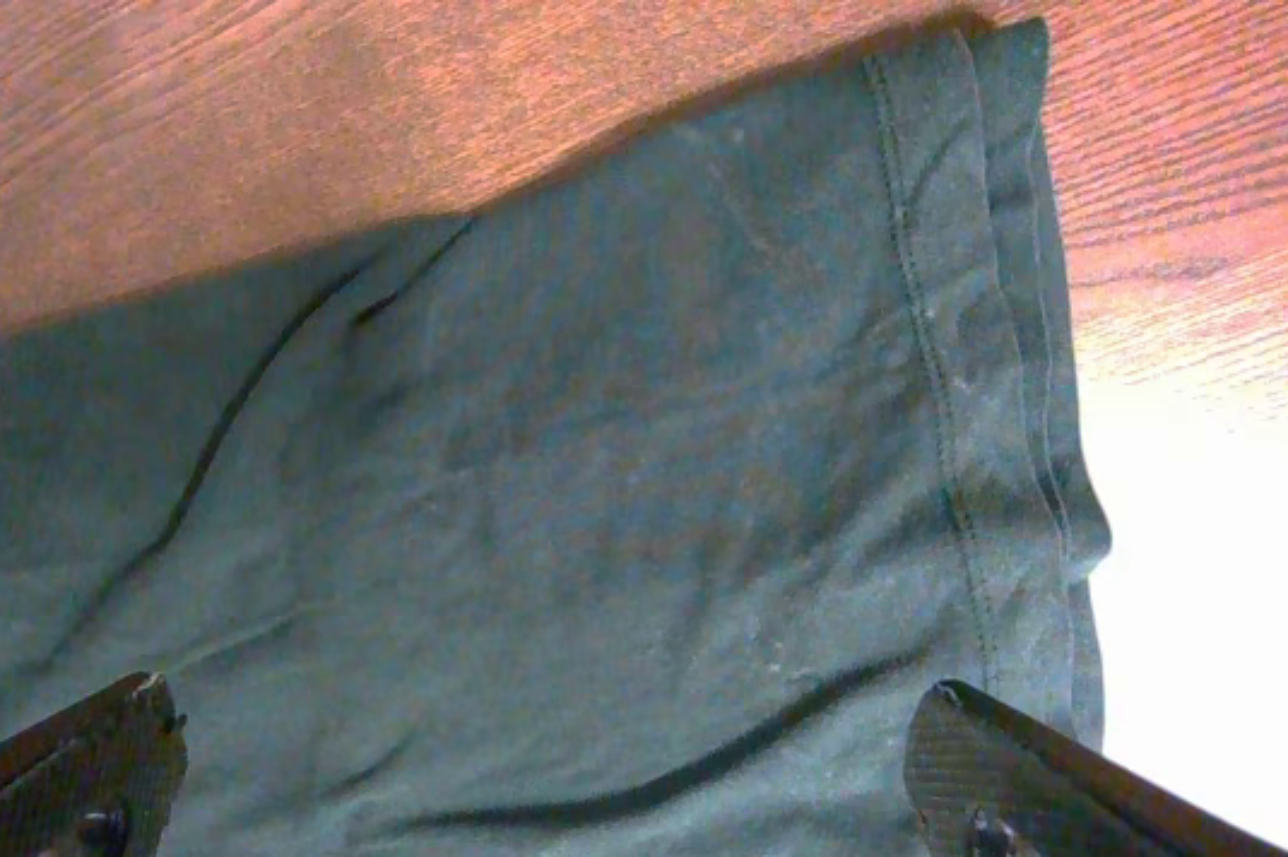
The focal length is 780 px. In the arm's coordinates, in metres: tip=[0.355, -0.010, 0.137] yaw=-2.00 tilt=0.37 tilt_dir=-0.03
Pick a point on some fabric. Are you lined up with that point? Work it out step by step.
Fabric: at (554, 494)
Going straight down, the gripper lands at: (617, 502)
Error right in the picture ≈ -0.020 m
Error up in the picture ≈ 0.002 m
Picture right, in the arm's axes = (cos(yaw), sin(yaw)) = (cos(-2.00), sin(-2.00)) = (-0.416, -0.909)
Picture up, in the arm's axes = (-sin(yaw), cos(yaw)) = (0.909, -0.416)
Move = error right × picture right + error up × picture up = -0.020 × (-0.416, -0.909) + 0.002 × (0.909, -0.416) = (0.010, 0.017) m
Goal = tip + move = (0.355, -0.010) + (0.010, 0.017) = (0.365, 0.007) m
Length of the move = √(0.010² + 0.017²) = 0.01972 m
Lined up (within 0.02 m)? 0.01972 < 0.02, so yes
